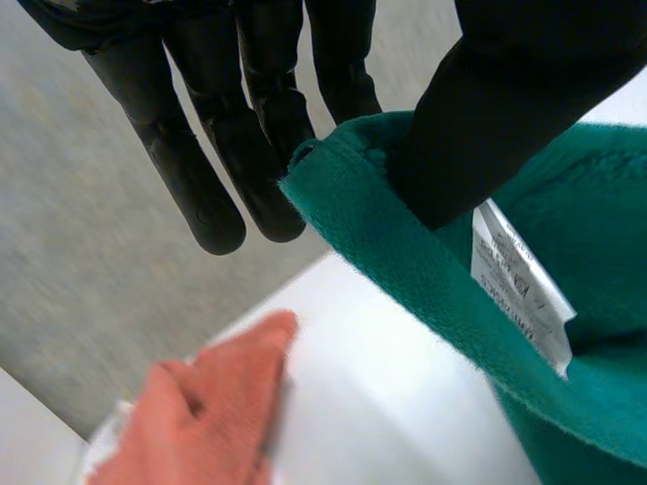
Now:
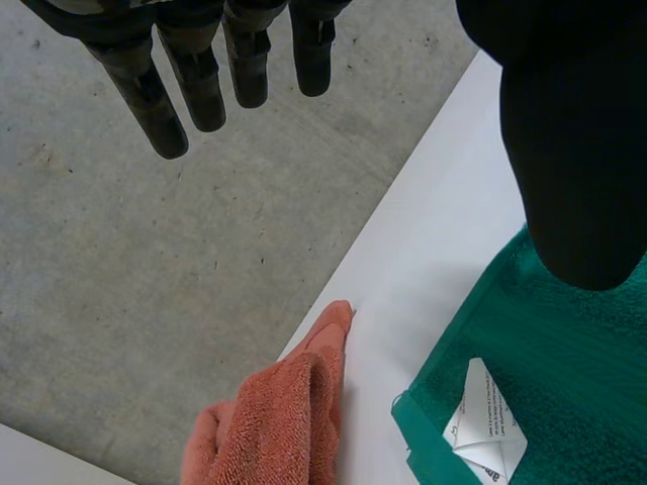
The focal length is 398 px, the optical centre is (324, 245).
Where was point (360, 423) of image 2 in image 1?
[293, 406]
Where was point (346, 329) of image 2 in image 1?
[291, 338]
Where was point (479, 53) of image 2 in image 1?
hidden
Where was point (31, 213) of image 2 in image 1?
[52, 144]
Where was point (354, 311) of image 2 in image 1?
[300, 325]
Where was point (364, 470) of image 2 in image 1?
[292, 436]
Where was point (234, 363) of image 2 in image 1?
[174, 331]
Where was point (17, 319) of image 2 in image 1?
out of view
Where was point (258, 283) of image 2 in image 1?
[221, 273]
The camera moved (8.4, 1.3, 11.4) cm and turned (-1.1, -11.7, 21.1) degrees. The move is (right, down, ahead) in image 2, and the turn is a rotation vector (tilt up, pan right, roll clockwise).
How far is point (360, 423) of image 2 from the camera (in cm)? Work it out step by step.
In image 1: (293, 406)
Lens distortion: small
Corrected for the turn = (293, 406) rotated by (1.1, 11.7, -21.1) degrees = (432, 386)
Shift in x = 432 - 360 = 72 px
Pixels from centre = 432 - 324 = 108 px
Depth = (focal length · move right - pixels from centre · move ahead) / shift = (398 · 8.4 - 108 · 11.4) / 72 = (3343.2 - 1231.2) / 72 = 2112 / 72 = 29.3 cm
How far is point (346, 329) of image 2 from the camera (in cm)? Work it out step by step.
In image 1: (291, 338)
Lens distortion: small
Corrected for the turn = (291, 338) rotated by (1.1, 11.7, -21.1) degrees = (405, 322)
Shift in x = 405 - 346 = 59 px
Pixels from centre = 405 - 324 = 81 px
Depth = (focal length · move right - pixels from centre · move ahead) / shift = (398 · 8.4 - 81 · 11.4) / 59 = (3343.2 - 923.4) / 59 = 2419.8 / 59 = 41.0 cm
